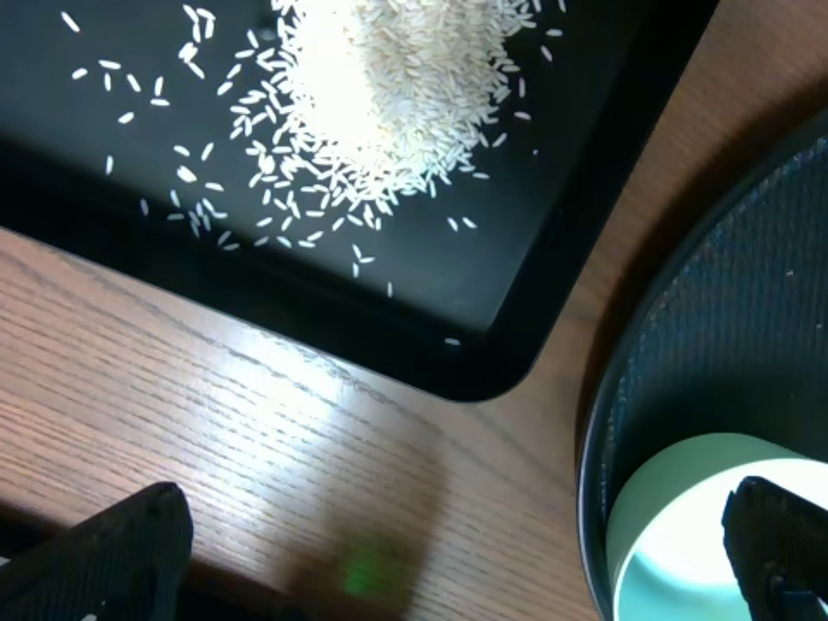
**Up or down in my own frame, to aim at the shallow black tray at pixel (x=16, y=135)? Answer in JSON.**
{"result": "up"}

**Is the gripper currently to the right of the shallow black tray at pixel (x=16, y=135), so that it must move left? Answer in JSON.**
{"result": true}

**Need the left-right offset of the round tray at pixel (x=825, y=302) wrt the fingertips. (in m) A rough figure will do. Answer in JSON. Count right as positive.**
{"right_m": 0.16}

